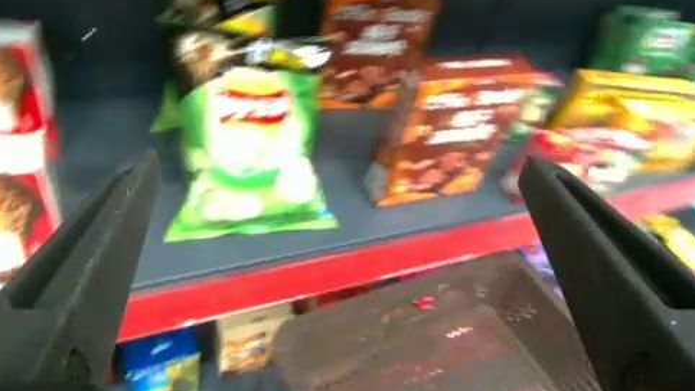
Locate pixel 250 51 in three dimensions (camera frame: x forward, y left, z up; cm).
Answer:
(45.1, 9.6, 14.1)

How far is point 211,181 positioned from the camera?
0.443 metres

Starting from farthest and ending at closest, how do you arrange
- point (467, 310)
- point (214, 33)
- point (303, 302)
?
point (303, 302), point (467, 310), point (214, 33)

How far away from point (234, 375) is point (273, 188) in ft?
1.651

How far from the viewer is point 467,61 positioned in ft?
1.529

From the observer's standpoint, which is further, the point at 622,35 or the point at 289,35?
the point at 622,35

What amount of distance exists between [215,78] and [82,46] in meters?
0.208

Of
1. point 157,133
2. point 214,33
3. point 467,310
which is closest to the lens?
point 214,33

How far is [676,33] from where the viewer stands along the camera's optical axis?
0.828m

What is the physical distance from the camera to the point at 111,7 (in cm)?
50.3

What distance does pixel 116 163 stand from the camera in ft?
1.654

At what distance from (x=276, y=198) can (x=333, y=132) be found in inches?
8.09

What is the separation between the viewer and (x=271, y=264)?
467 millimetres

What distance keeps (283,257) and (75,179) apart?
0.235 meters

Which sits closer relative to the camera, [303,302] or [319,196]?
[319,196]

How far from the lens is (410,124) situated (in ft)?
1.527

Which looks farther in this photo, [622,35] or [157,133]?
[622,35]

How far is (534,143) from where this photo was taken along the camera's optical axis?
1.873ft

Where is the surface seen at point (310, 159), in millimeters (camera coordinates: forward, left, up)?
(585, 47, 45)

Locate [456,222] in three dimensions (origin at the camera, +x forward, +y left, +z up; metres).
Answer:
(0.568, -0.126, -0.032)

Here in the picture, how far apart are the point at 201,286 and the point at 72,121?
274mm

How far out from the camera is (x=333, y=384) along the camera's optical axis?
0.548m

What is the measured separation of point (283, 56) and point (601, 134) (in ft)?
1.299
